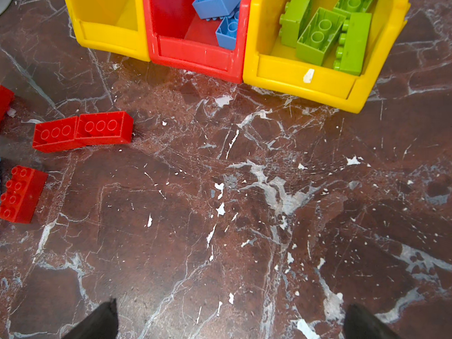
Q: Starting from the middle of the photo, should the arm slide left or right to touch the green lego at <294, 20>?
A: right
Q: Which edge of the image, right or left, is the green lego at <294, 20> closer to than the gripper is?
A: right
